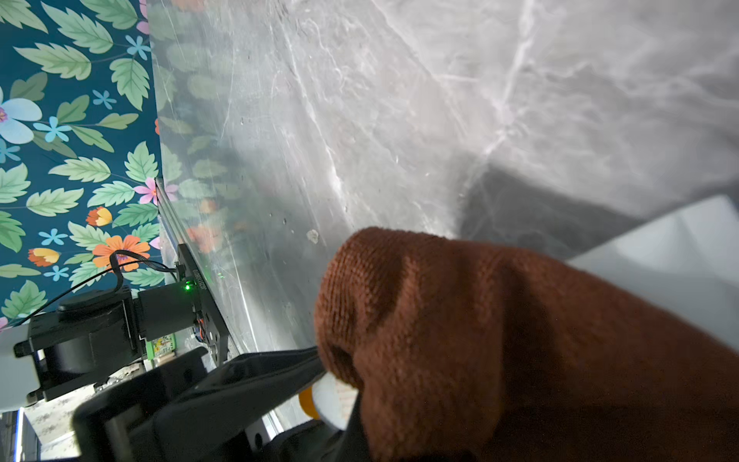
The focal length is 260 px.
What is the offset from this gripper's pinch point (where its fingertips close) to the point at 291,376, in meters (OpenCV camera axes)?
(-0.044, 0.019, 0.033)

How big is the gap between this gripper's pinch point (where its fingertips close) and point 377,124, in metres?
0.092

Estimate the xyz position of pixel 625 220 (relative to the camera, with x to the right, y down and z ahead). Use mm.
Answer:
(60, -1, 63)

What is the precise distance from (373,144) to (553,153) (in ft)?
0.224

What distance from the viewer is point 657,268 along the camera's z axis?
0.060 metres

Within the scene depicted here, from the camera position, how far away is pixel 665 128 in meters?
0.056

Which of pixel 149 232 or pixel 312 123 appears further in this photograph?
pixel 149 232

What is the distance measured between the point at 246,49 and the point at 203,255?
10.99 inches

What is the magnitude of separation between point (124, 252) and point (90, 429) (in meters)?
0.599

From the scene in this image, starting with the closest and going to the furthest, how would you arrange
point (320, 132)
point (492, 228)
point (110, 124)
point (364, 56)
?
1. point (492, 228)
2. point (364, 56)
3. point (320, 132)
4. point (110, 124)

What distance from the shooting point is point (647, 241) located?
0.061 m

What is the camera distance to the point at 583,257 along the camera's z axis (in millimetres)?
70

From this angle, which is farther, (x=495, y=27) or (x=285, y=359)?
(x=285, y=359)

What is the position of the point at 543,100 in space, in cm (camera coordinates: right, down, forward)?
(4.5, -3.2, 7.0)

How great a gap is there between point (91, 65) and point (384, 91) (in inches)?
24.76

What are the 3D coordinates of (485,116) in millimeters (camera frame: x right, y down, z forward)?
(33, -32, 81)

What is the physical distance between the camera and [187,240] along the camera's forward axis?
0.414m

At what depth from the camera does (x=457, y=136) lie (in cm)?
8.8

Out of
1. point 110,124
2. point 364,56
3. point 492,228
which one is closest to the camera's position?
point 492,228

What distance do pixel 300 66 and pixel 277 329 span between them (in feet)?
0.599

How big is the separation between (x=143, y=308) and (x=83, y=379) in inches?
3.22

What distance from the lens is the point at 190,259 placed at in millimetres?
401

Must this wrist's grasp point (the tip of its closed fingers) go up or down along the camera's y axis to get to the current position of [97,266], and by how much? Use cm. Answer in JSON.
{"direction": "down", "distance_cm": 3.3}

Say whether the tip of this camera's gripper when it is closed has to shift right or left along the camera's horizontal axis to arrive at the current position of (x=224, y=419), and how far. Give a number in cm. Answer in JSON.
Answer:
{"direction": "left", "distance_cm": 6.9}

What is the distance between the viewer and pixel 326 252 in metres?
0.151

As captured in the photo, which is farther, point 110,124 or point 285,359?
point 110,124

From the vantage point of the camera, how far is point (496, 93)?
0.078 meters
